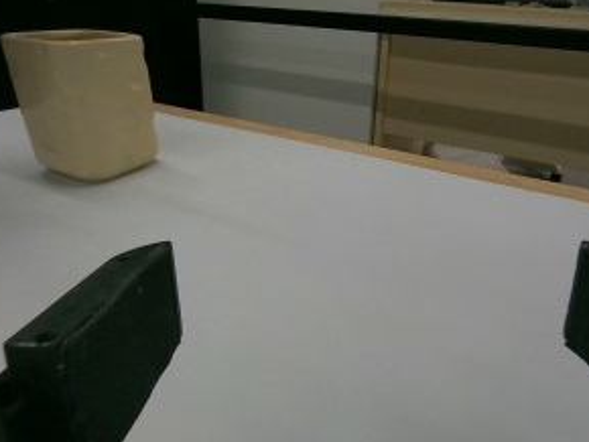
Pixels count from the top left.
[INFO] the cup depth value (centimeters): 33.2
[INFO] the cup - width (centimeters): 10.2
